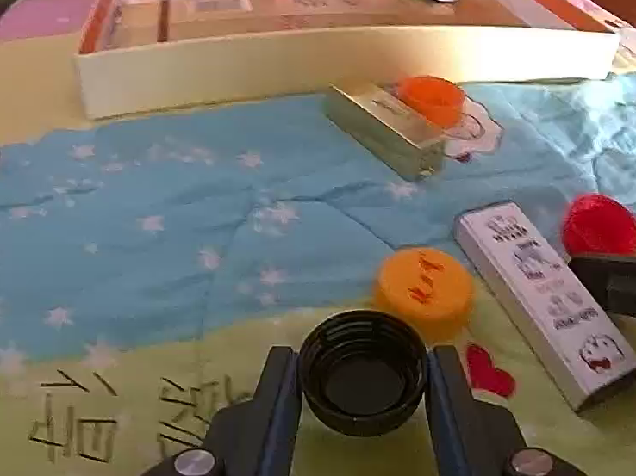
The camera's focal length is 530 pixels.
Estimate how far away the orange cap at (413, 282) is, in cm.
15.6
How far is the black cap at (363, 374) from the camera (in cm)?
12.5
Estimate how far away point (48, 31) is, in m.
0.29
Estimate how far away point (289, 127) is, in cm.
22.7
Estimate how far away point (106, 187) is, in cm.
18.6
